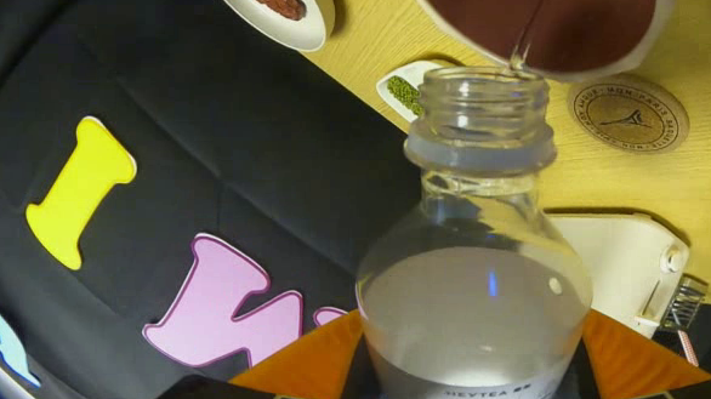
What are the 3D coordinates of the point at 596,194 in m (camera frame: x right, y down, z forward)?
(0.265, 0.000, 0.385)

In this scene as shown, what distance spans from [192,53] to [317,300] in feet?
1.761

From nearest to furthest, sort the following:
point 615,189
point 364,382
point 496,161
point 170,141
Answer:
point 496,161
point 364,382
point 615,189
point 170,141

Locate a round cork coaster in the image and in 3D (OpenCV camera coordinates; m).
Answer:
(629, 117), at (0.196, -0.066, 0.233)

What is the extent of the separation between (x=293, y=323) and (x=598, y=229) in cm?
52.1

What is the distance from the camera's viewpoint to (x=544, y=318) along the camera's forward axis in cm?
8.3

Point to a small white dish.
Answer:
(310, 15)

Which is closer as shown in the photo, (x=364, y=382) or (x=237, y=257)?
(x=364, y=382)

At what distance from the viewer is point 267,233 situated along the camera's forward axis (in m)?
0.660

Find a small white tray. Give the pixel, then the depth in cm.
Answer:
(403, 91), 42.7 cm

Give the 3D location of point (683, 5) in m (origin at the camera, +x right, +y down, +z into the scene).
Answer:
(0.161, -0.113, 0.127)

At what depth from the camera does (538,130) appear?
0.081m

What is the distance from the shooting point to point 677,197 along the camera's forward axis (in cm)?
28.4

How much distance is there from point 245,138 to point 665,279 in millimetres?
644

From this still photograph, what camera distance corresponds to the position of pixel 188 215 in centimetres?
64.9

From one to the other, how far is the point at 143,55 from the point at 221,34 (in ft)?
0.546

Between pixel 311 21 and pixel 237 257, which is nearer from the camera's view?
pixel 311 21

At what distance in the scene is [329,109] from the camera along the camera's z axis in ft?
2.173

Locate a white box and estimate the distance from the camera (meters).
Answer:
(624,257), 0.329 meters

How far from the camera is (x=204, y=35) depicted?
64.3 centimetres

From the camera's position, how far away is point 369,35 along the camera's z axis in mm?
382
